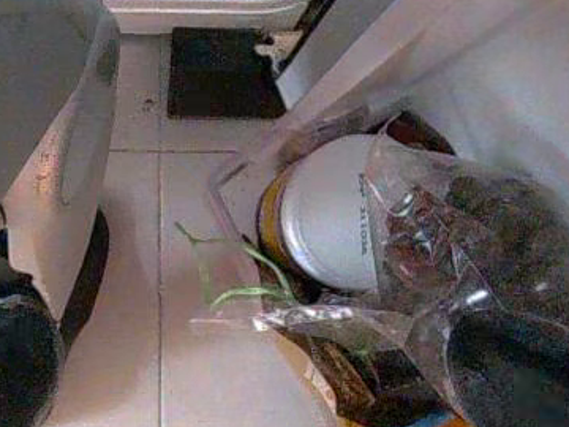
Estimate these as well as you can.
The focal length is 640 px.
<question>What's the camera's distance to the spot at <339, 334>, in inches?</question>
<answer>12.4 inches.</answer>
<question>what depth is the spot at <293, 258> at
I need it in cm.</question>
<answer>Its depth is about 37.2 centimetres.</answer>
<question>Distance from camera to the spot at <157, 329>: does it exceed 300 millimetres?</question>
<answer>Yes</answer>
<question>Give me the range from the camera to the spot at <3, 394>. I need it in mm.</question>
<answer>The depth is 78 millimetres.</answer>
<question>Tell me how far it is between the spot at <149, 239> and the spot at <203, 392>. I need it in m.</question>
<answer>Close to 0.145 metres.</answer>
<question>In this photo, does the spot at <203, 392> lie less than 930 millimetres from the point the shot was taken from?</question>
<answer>Yes</answer>
